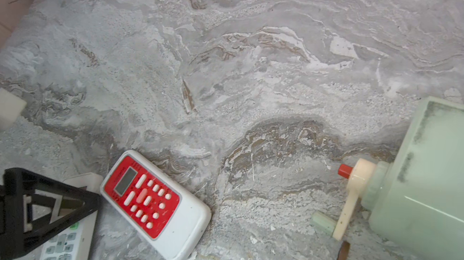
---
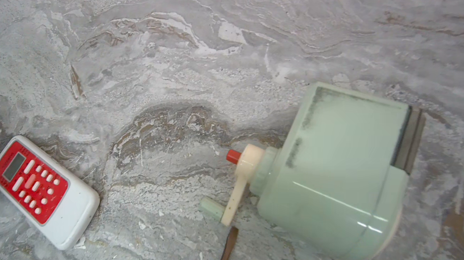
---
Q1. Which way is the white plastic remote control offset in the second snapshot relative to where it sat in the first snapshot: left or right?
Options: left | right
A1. left

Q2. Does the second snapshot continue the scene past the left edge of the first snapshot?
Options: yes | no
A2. no

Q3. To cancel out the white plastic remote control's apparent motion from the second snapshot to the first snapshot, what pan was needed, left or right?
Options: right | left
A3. right

